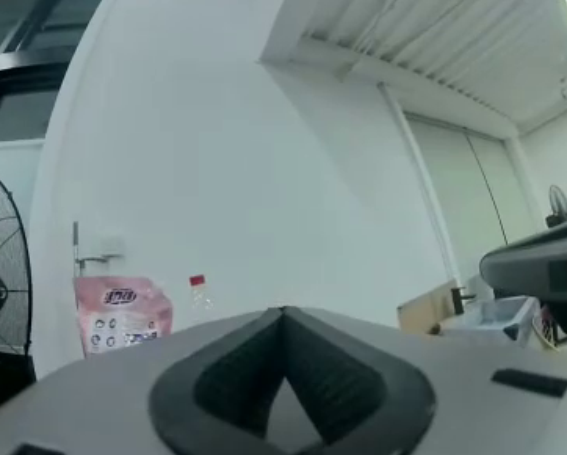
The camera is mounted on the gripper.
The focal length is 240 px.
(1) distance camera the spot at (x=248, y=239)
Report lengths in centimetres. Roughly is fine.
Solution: 103 centimetres
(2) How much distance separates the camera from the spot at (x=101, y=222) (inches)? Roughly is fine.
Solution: 32 inches
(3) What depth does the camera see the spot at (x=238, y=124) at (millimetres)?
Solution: 1085 millimetres
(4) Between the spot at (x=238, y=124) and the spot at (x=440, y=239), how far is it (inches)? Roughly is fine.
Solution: 60 inches
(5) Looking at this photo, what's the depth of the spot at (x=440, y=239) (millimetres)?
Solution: 1516 millimetres
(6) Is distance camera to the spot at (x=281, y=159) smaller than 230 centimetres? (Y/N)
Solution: Y
